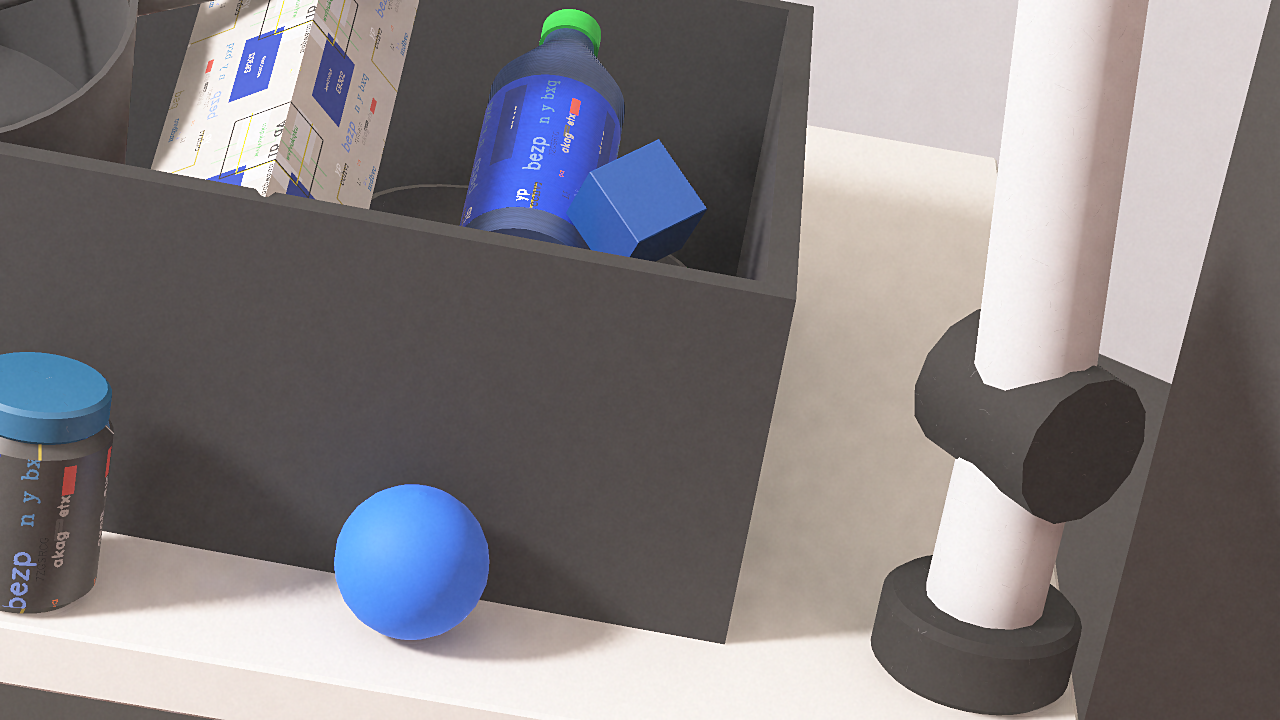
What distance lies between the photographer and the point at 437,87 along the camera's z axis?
1.843 m

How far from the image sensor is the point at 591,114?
5.420ft

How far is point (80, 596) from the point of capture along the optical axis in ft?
4.784

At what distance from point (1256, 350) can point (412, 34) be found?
0.530m

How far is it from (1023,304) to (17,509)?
428mm

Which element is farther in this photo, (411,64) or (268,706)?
(411,64)

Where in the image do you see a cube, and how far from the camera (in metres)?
(637, 206), 1.561 metres

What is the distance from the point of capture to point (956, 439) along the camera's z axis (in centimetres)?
148.9

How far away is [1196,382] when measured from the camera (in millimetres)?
2148

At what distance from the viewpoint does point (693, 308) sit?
1465mm

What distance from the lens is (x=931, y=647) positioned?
1503 millimetres

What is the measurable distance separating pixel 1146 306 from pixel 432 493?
2889mm

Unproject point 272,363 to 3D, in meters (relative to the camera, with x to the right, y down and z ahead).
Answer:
(-0.159, 0.002, 1.488)

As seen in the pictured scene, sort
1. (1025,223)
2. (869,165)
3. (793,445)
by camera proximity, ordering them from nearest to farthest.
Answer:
(1025,223)
(793,445)
(869,165)

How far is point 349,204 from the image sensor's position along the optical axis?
4.991 feet

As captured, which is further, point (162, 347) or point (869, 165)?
point (869, 165)

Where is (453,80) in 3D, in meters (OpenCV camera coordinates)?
(-0.100, -0.150, 1.841)

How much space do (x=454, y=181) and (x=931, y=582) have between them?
454 millimetres
